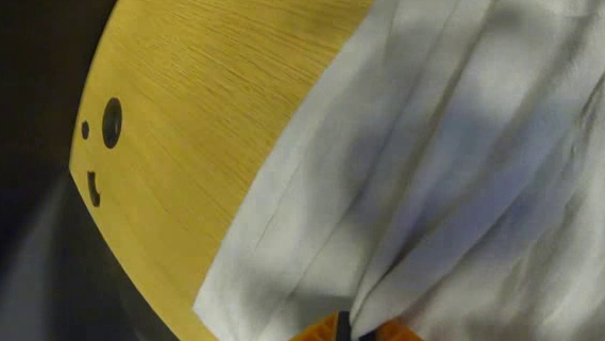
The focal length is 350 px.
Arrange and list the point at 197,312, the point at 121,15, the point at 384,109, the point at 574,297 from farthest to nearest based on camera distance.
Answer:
1. the point at 121,15
2. the point at 197,312
3. the point at 384,109
4. the point at 574,297

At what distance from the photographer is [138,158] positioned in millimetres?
277

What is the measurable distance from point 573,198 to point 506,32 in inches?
3.01

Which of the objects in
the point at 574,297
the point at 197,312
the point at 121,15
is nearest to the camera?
the point at 574,297

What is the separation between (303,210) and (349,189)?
0.028 m

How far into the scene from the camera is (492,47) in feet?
0.352

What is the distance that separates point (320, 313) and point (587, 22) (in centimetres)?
19.0

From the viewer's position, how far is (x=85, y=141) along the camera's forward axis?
0.368 m

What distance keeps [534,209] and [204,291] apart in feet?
0.695

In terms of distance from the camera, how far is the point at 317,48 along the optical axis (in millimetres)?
168

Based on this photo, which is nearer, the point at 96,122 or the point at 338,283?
the point at 338,283

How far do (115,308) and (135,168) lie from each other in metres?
0.299

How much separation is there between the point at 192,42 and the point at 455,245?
0.234 meters

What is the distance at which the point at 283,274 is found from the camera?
0.172 meters

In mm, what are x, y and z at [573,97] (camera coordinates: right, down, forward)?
(94, -30, 89)

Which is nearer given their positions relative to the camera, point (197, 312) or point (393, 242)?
point (393, 242)

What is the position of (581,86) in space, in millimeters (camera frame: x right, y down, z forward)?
(97, -34, 87)

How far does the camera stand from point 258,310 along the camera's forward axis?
0.607ft

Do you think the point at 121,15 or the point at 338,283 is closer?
the point at 338,283

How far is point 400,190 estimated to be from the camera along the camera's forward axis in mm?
132

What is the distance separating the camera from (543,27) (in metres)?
0.095

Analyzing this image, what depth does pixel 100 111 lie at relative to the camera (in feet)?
1.113

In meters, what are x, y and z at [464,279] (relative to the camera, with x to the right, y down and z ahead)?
(0.060, 0.048, 0.114)
